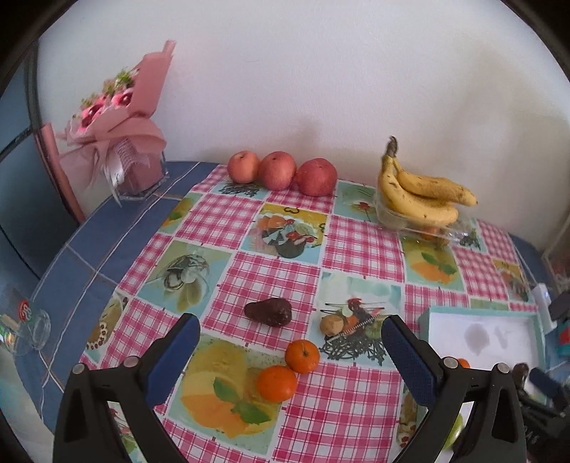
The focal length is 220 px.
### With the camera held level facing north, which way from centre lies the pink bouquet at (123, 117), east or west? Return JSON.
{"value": "west"}

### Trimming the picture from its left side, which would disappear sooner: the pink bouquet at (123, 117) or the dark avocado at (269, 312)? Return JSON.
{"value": "the pink bouquet"}

